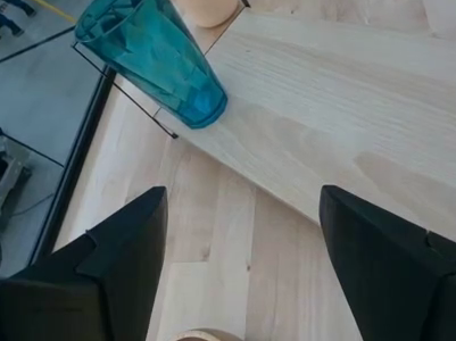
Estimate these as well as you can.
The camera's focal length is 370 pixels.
Question: Please tell me the depth of the tall teal translucent tumbler at [132, 30] as seen from the camera. Give it in millimeters. Roughly is fine. Just the number.
Answer: 298

Question: vertical offset, wrist-cam image, gripper line to the tall teal translucent tumbler at [132, 30]
Give it in millimeters. Roughly is fine. Just the number. Use signs: + is down.
Answer: -38

Question: For the tall teal translucent tumbler at [132, 30], what's the left/right correction for the gripper? Give it in millimeters. Roughly is fine. Just the number. Use signs: + is right.
Answer: -76

